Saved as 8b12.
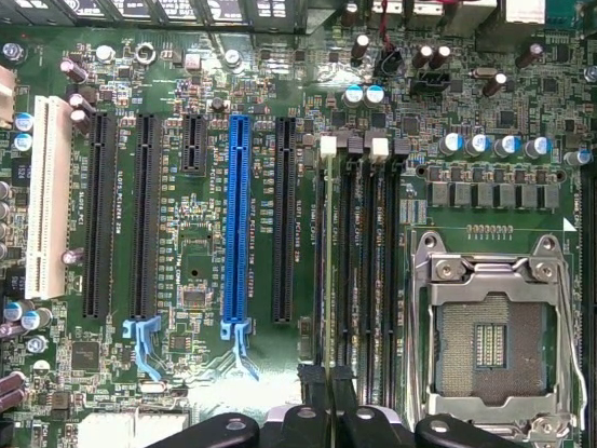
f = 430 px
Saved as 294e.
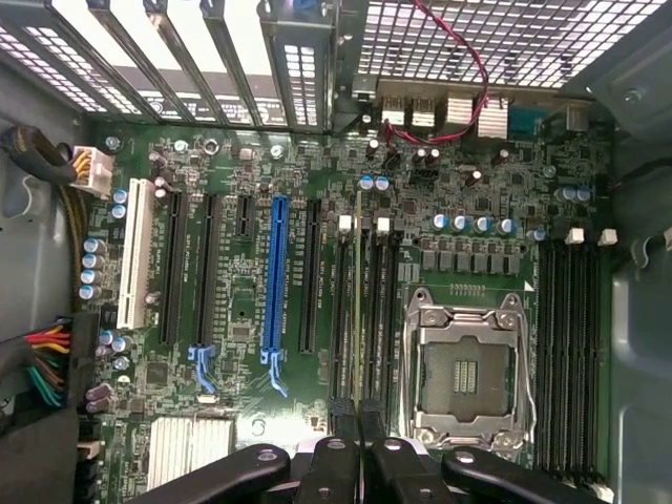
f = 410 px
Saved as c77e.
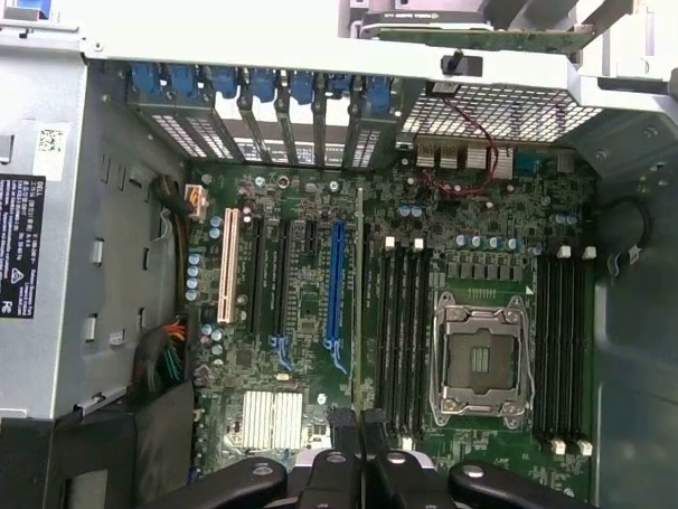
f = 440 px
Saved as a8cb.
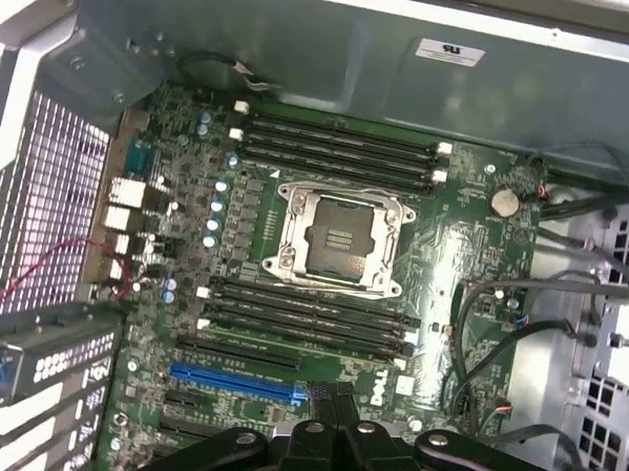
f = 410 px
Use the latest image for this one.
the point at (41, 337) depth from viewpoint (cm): 21.8
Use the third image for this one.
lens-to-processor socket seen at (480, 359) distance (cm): 34.1
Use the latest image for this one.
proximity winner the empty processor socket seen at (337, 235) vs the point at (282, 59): point at (282, 59)
